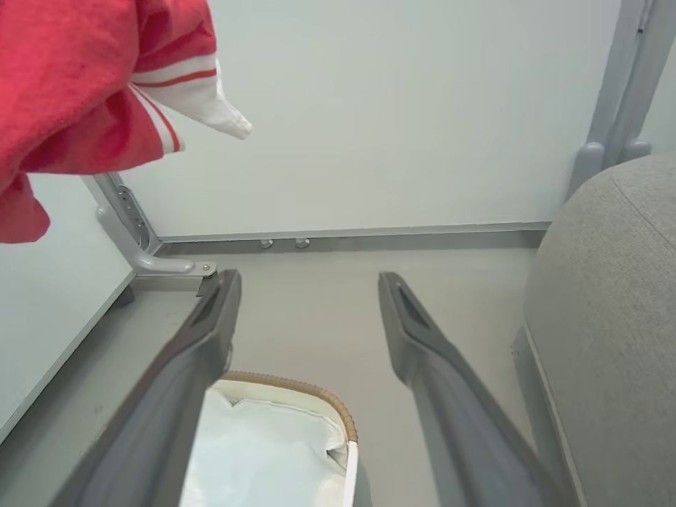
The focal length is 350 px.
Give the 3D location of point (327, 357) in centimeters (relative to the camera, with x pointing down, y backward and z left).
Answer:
(18.9, -63.1, 1.9)

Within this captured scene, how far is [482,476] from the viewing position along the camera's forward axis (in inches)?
2.32

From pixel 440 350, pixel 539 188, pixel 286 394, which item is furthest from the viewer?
pixel 539 188

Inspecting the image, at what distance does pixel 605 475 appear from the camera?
0.30 metres

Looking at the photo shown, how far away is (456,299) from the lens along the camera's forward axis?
0.70m

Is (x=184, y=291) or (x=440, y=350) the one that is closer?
(x=440, y=350)

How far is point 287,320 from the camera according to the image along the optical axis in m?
0.71

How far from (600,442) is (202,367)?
371 millimetres

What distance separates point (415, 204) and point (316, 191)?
0.20 meters

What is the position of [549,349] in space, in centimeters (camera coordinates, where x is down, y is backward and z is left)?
(11.0, -42.2, -24.0)

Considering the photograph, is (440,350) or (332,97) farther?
(332,97)

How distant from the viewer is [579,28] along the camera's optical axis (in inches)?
20.41

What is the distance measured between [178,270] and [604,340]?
74.1 cm

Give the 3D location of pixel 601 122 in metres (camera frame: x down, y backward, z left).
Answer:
(-0.213, -0.597, -0.424)

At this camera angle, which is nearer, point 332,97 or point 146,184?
point 332,97

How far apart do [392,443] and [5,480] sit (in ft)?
2.14

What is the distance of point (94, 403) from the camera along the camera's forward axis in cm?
60.7

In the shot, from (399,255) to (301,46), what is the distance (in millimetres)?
477

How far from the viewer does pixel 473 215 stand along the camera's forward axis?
0.73 m

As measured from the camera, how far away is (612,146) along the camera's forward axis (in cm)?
61.6

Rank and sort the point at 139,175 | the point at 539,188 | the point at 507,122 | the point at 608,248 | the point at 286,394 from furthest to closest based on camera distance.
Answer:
the point at 139,175 > the point at 539,188 > the point at 507,122 > the point at 286,394 > the point at 608,248

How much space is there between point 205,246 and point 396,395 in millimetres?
669

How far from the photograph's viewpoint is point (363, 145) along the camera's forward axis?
0.66 meters
